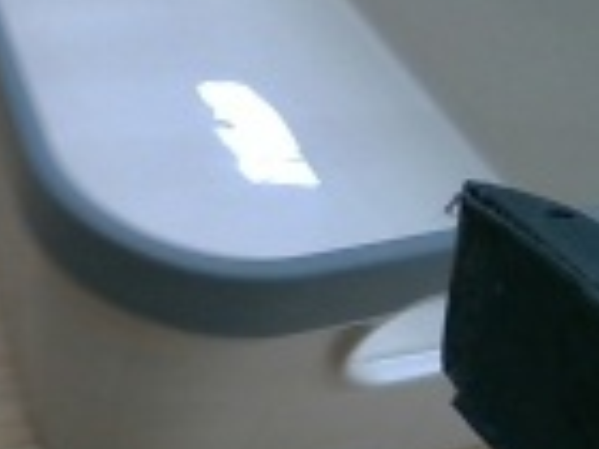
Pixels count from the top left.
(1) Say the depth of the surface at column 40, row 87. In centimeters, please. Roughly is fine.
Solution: The depth is 31 centimeters.
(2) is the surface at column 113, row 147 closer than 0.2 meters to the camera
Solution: No
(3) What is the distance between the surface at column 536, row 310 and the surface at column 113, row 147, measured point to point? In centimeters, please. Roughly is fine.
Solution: Looks like 22 centimeters.
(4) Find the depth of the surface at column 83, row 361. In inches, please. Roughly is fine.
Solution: It's roughly 7 inches from the lens.
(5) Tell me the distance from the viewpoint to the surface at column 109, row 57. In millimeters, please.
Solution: Close to 328 millimeters.
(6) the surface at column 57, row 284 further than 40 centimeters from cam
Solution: No
